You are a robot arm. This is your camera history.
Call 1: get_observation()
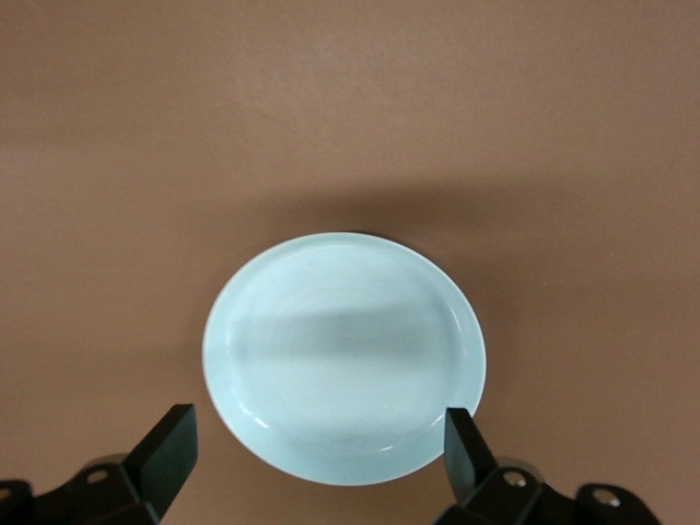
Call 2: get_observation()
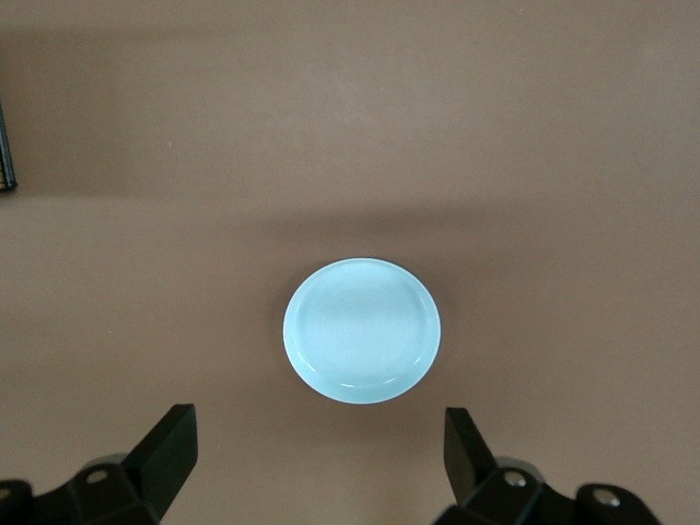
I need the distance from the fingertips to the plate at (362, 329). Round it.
14 inches
